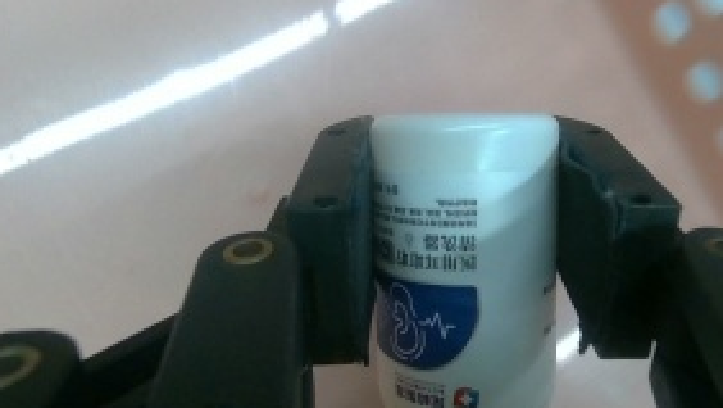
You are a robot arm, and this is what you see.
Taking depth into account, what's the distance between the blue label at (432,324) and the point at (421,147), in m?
0.030 m
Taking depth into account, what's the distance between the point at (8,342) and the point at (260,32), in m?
0.093 m
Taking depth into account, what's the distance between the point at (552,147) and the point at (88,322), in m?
0.110 m
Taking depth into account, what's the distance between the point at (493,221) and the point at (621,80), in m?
0.073 m
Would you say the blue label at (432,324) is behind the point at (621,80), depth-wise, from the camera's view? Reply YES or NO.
NO
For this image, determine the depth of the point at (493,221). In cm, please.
8.9 cm
